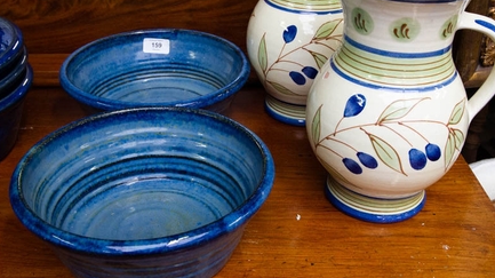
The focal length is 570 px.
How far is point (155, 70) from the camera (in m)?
0.885
